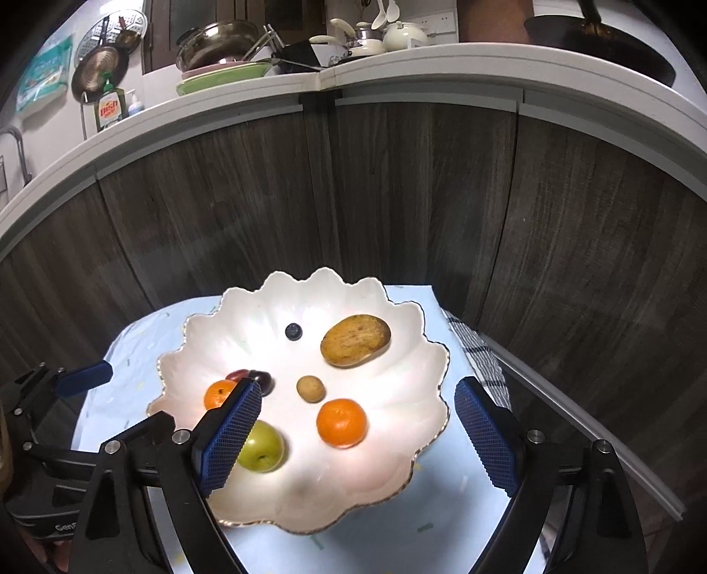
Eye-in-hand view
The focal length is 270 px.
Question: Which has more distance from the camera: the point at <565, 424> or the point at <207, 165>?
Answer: point at <207, 165>

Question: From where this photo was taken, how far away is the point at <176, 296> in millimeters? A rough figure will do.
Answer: 455

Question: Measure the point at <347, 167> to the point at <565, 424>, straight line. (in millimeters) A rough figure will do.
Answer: 584

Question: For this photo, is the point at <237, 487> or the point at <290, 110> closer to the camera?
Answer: point at <237, 487>

